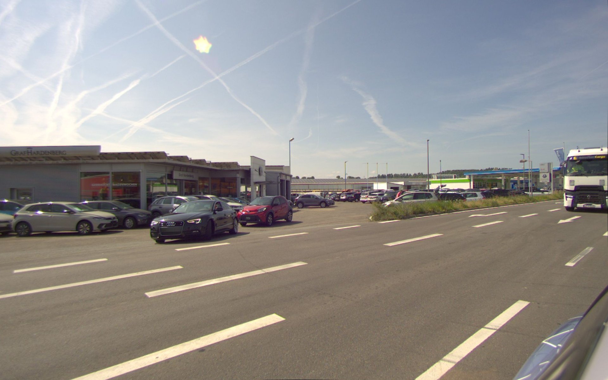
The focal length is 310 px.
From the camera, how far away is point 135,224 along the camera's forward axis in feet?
53.3

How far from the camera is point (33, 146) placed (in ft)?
60.7

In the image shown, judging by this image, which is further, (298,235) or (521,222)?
(521,222)

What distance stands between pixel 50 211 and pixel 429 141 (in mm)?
39653

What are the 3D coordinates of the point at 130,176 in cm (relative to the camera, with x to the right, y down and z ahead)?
(-1935, -105, 3592)

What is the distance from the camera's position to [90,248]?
9358 mm

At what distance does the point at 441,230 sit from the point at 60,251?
1199 cm

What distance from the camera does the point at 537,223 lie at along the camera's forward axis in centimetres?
1294

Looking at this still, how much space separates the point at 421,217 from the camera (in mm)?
15694

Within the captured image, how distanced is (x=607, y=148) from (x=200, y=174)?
1090 inches

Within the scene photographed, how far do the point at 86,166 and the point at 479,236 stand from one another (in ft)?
66.7

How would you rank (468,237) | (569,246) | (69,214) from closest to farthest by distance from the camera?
(569,246), (468,237), (69,214)

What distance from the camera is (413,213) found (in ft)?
51.5

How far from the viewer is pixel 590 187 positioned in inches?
746

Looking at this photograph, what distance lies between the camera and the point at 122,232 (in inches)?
570

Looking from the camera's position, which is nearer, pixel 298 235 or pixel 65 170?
pixel 298 235

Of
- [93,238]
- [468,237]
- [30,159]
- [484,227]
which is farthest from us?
[30,159]

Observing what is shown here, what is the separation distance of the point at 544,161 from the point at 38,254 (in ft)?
174

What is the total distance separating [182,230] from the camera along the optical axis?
9292 millimetres

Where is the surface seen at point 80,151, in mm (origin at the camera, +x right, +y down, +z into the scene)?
(-13101, -1994, 18775)

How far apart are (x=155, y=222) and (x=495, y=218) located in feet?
49.4

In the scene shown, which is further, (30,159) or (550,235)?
(30,159)

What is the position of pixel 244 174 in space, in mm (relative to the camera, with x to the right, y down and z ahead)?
(-5130, -1073, 29103)
